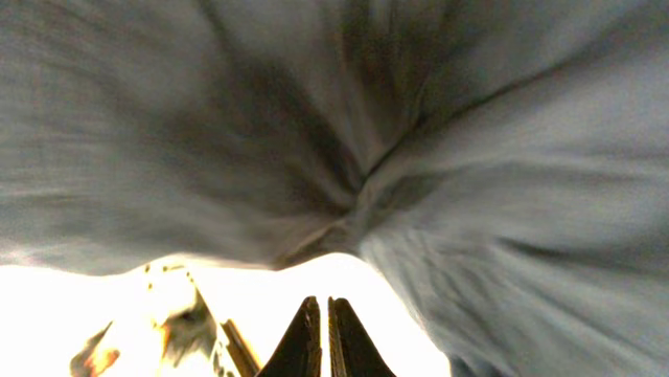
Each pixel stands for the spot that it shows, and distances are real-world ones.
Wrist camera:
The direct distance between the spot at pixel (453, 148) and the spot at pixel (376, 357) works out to 10.8 cm.
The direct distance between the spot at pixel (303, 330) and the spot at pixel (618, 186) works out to 11.9 cm.
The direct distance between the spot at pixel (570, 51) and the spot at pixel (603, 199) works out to 5.3 cm.
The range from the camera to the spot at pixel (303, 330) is 7.1 cm.
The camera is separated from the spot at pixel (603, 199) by 12.0 cm.
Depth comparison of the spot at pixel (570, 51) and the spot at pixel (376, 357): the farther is the spot at pixel (570, 51).
